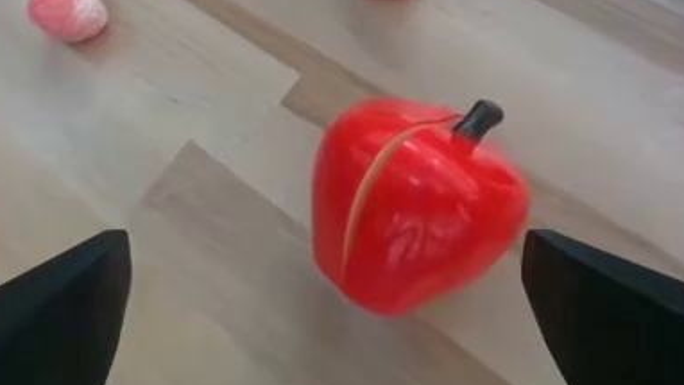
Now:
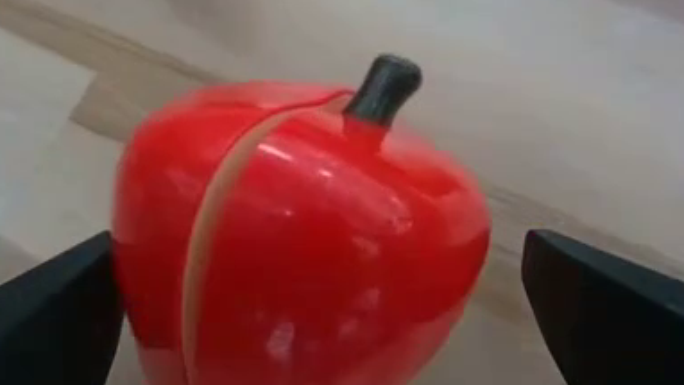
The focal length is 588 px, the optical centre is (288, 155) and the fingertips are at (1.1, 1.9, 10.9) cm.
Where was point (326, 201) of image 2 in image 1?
[434, 176]
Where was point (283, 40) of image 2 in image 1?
[428, 69]
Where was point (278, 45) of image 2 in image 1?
[424, 72]
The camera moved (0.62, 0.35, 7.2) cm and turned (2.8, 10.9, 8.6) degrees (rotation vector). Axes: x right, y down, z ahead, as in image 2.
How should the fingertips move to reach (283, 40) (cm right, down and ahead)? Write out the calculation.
Same point in image 1: (428, 69)
Lens distortion: small
Corrected for the turn = (428, 69) rotated by (-2.8, -10.9, -8.6) degrees = (302, 89)
Disparity in y = 89 − 40 = 49 px
Pixels from centre = 89 − 155 = -66 px
Depth = (focal length × move down − pixels from centre × move ahead) ÷ disparity = (588 × 0.35 − (-66) × 7.2) ÷ 49 = (205.8 − (-475.2)) ÷ 49 = 681 ÷ 49 = 13.9 cm
Right of the camera = (x − centre x) × depth ÷ focal length = (283 − 288) × 13.9 ÷ 588 = -0.1 cm
Down from the camera = (y − centre y) × depth ÷ focal length = (40 − 155) × 13.9 ÷ 588 = -2.7 cm
Offset = (right, down, depth) − fingertips = (-0.1, -2.7, 13.9) − (1.1, 1.9, 10.9) = (-1.2, -4.6, 3.0) cm
Between the fingers? no
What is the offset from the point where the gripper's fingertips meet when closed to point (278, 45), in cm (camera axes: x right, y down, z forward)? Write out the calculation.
Same point in image 1: (424, 72)
Lens distortion: small
Corrected for the turn = (424, 72) rotated by (-2.8, -10.9, -8.6) degrees = (298, 92)
Disparity in y = 92 − 45 = 47 px
Pixels from centre = 92 − 155 = -63 px
Depth = (focal length × move down − pixels from centre × move ahead) ÷ disparity = (588 × 0.35 − (-63) × 7.2) ÷ 47 = (205.8 − (-453.6)) ÷ 47 = 659.4 ÷ 47 = 14.0 cm
Right of the camera = (x − centre x) × depth ÷ focal length = (278 − 288) × 14.0 ÷ 588 = -0.2 cm
Down from the camera = (y − centre y) × depth ÷ focal length = (45 − 155) × 14.0 ÷ 588 = -2.6 cm
Offset = (right, down, depth) − fingertips = (-0.2, -2.6, 14.0) − (1.1, 1.9, 10.9) = (-1.3, -4.5, 3.1) cm
Between the fingers? no
